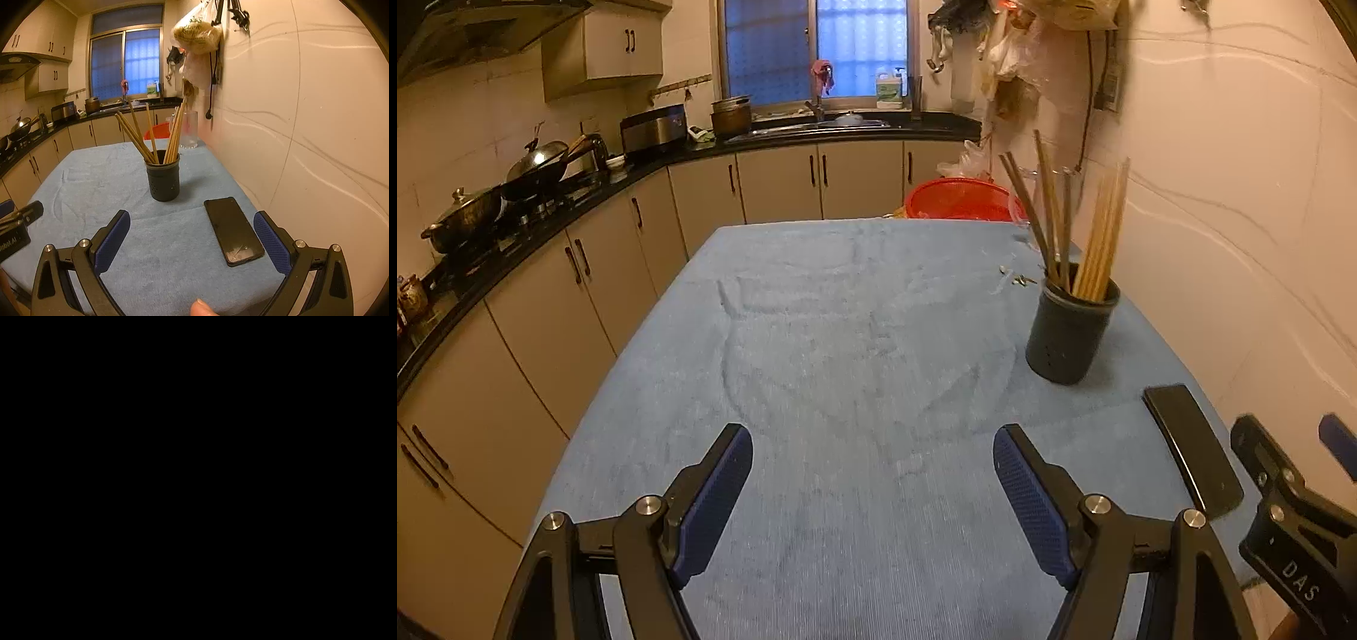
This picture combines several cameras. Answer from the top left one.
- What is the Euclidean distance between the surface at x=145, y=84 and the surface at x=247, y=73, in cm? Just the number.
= 195.9
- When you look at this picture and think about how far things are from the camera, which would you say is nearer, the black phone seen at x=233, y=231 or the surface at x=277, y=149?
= black phone seen at x=233, y=231
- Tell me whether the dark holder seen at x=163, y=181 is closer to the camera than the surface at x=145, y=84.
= Yes.
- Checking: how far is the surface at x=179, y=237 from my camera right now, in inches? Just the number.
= 10.1
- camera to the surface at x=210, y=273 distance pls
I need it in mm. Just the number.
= 193
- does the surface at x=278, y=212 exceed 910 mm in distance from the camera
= No.
